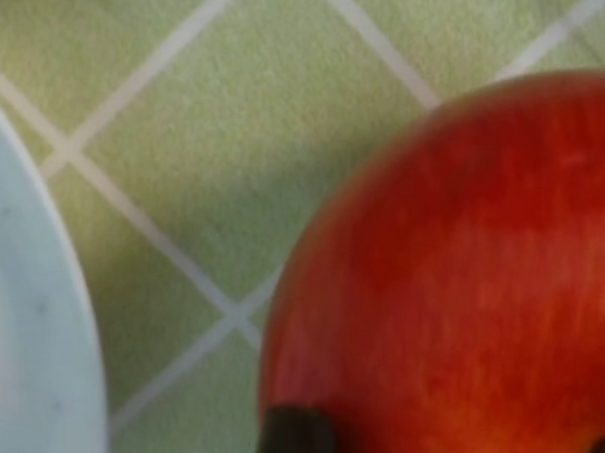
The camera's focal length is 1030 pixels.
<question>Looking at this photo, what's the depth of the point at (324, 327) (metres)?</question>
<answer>0.107 metres</answer>
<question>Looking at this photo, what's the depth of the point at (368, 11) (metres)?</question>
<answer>0.162 metres</answer>
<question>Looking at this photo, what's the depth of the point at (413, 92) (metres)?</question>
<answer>0.166 metres</answer>
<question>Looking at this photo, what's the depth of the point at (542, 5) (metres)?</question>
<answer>0.163 metres</answer>
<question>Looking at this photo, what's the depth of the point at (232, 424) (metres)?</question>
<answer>0.181 metres</answer>
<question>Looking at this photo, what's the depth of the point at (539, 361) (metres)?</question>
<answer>0.099 metres</answer>
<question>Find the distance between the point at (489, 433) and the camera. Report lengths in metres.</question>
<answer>0.099 metres</answer>
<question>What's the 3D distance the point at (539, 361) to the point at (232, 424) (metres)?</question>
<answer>0.092 metres</answer>
